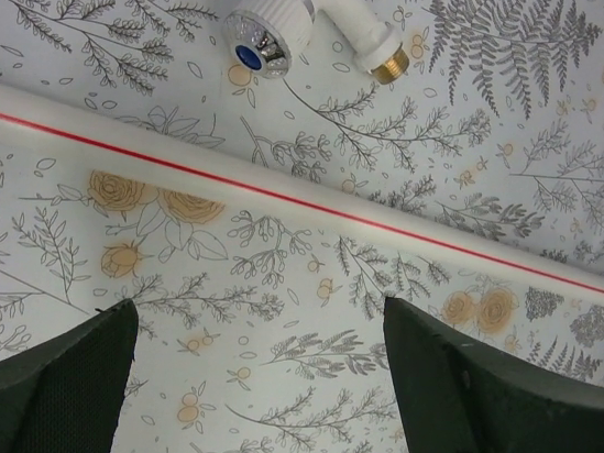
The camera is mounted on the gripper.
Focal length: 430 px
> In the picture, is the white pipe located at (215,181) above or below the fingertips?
above
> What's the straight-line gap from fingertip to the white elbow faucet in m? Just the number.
0.131
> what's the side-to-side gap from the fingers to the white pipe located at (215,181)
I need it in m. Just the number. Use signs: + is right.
-0.024
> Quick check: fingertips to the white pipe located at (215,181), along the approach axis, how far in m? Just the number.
0.087
